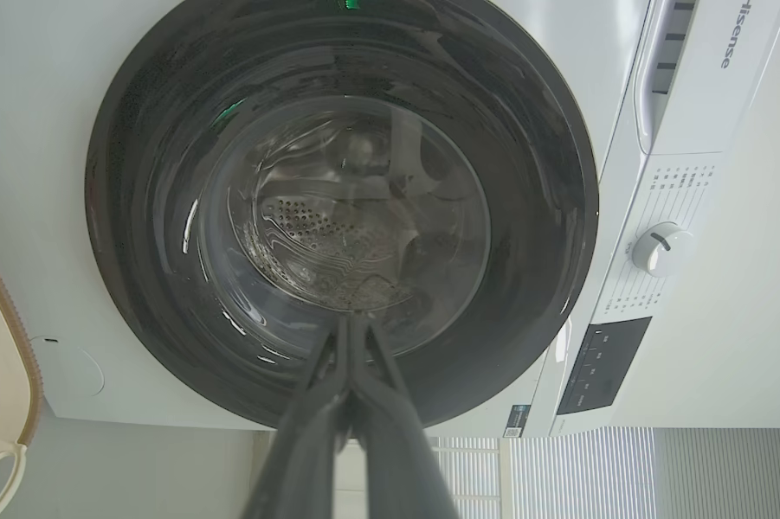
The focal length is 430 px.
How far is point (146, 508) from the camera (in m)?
0.956
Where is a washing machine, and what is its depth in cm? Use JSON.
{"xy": [235, 169], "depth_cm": 44.9}
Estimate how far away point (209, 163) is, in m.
0.413
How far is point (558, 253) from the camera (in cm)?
40.7
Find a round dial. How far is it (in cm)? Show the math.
Location: (659, 256)
Edges: (647, 272), (679, 227)
Apparent span = √((679 − 647)² + (272 − 227)²) = 55 px
Actual span ≈ 5.5 cm
Distance = focal length × actual span ÷ apparent span = 430 × 5.5 ÷ 55 = 43.0 cm
